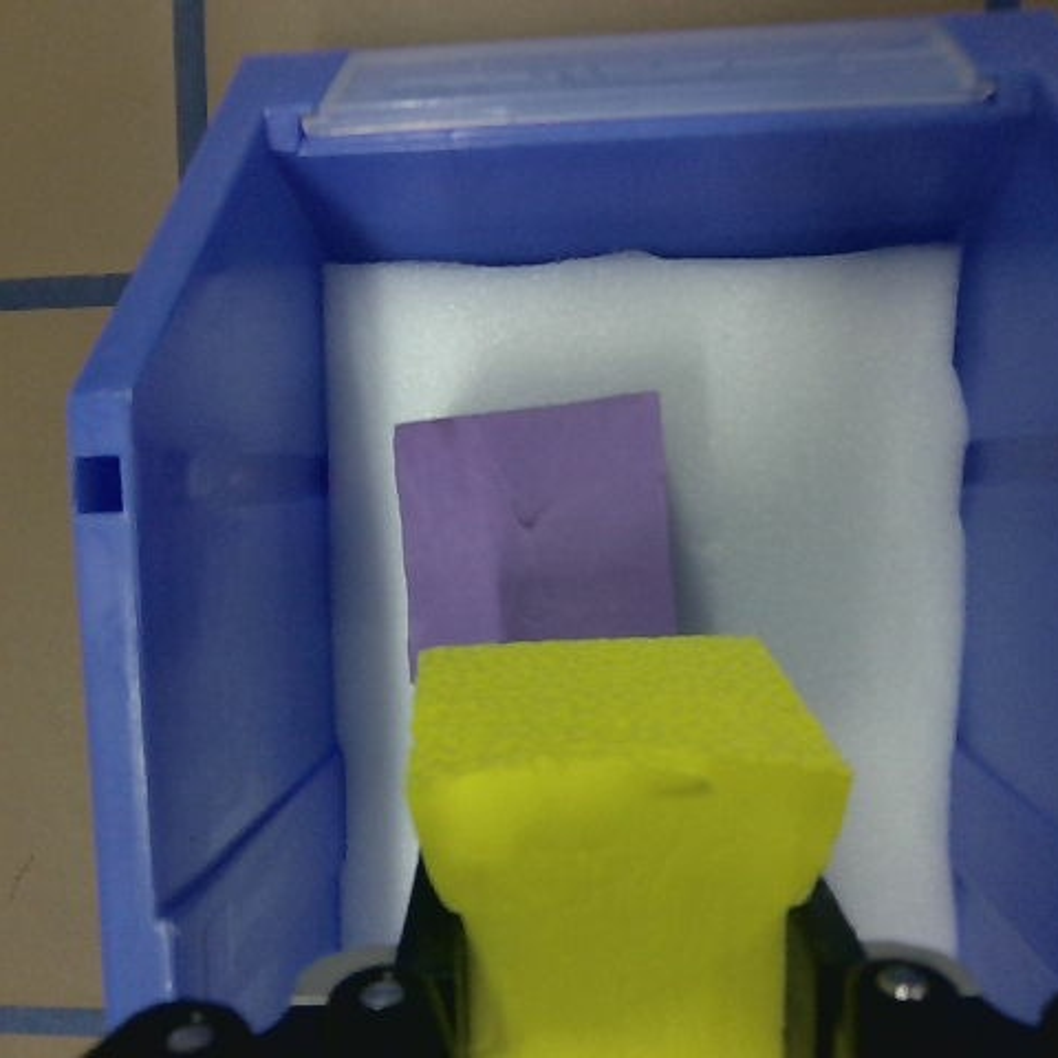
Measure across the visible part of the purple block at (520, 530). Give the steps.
Actual size: about 5.8 cm
Opposite edges: (403, 546), (668, 512)
Size in the image = sqrt((668 - 403)^2 + (546 - 512)^2) = 267 px
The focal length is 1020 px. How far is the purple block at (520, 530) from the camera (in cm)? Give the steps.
Depth = focal length * actual size / size in the image = 1020 * 5.8 / 267 = 22.2 cm
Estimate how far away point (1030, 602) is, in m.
0.23
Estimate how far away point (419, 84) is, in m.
0.24
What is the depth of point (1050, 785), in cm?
22.1
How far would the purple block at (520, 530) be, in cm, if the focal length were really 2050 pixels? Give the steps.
Depth = focal length * actual size / size in the image = 2050 * 5.8 / 267 = 44.5 cm
